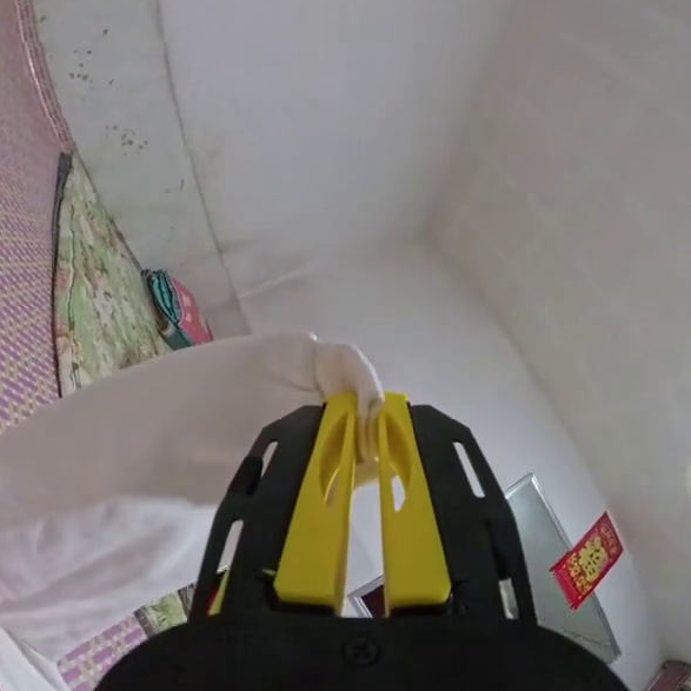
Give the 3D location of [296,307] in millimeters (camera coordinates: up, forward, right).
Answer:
(262, 2302, -342)

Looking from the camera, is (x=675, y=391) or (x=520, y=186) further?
(x=520, y=186)

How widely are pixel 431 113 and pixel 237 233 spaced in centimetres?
137.5

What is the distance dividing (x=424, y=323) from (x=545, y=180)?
1257 millimetres

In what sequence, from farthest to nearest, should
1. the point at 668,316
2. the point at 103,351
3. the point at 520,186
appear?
the point at 520,186, the point at 668,316, the point at 103,351

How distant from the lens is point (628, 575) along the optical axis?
1.64m

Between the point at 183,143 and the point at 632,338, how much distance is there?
8.356 ft

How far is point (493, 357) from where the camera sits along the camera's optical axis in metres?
2.29

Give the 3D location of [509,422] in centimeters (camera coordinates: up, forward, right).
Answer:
(-51.4, 209.2, 114.1)

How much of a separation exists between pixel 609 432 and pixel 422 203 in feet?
7.11

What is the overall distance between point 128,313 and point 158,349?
25.6 centimetres

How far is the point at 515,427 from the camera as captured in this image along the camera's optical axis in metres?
2.08

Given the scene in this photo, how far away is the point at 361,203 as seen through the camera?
7.101 feet

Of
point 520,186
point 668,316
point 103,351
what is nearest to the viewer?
point 103,351

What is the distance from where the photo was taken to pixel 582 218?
1535 mm

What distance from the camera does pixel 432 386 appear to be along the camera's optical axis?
2.15 m

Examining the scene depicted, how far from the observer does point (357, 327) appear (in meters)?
2.28

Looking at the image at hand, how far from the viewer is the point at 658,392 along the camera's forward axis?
4.512 feet

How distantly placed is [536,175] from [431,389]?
153.1cm

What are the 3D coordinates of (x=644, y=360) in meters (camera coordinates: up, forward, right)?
(-0.024, 1.429, 1.711)

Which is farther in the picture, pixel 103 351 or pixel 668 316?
pixel 668 316

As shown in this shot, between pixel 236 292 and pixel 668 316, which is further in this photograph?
pixel 236 292

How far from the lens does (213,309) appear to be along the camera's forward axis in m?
2.22
